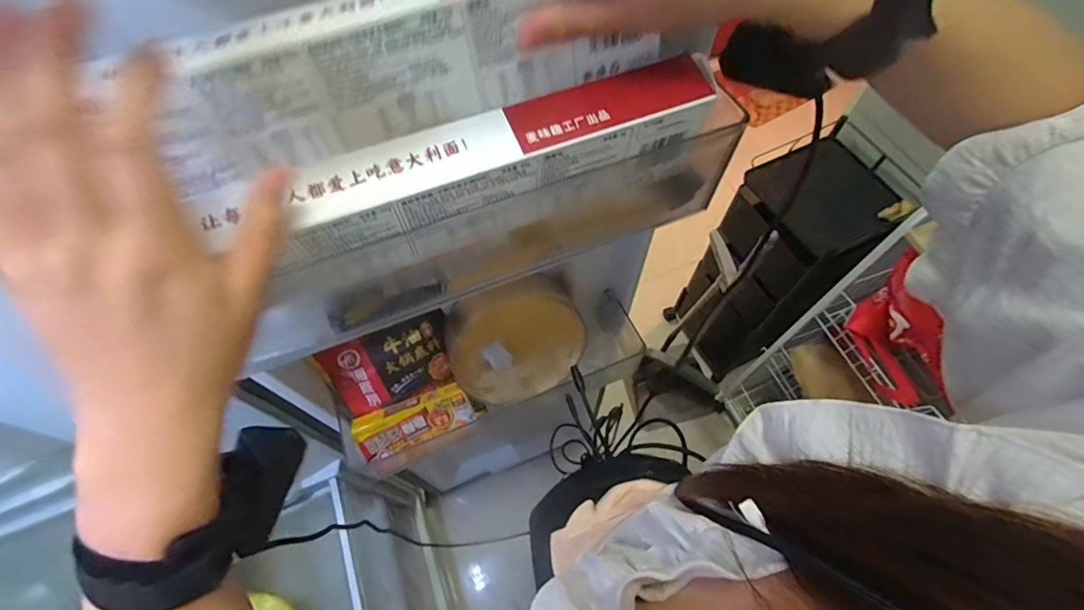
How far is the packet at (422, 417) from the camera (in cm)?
62.2
